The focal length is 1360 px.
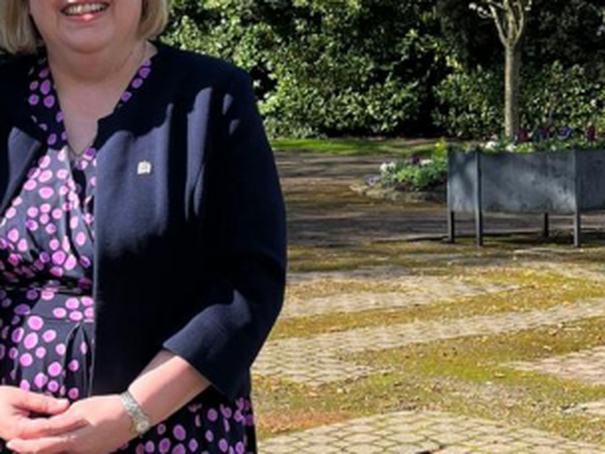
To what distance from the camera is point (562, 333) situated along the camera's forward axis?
28.7 ft

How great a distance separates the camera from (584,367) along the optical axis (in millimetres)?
7785

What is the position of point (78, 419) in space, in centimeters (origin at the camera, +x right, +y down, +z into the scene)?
(-38, 32, 228)

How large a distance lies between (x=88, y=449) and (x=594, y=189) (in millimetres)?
10690

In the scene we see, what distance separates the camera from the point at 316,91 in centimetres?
2638

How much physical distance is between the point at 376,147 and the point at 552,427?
1813cm

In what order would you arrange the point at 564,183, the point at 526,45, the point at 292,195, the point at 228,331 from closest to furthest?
the point at 228,331 → the point at 564,183 → the point at 292,195 → the point at 526,45

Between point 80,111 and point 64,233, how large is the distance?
0.84 feet

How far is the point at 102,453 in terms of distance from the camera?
7.58 feet

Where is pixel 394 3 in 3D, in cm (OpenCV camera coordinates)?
(168, -416, 2577)

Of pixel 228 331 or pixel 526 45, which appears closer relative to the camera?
pixel 228 331

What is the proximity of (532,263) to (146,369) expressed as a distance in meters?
9.52

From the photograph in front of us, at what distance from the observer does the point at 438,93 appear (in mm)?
25306

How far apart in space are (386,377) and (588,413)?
114 centimetres

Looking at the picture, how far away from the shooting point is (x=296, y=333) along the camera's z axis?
861 cm

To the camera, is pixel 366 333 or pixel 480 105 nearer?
pixel 366 333

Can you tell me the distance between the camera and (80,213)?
2393mm

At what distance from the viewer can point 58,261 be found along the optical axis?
2383 mm

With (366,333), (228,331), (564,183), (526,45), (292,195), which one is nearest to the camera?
(228,331)

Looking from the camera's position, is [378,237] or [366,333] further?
[378,237]

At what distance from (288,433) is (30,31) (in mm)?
4010

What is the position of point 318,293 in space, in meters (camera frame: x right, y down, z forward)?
(0.11, 0.48, 10.14)

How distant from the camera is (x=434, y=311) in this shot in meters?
9.40
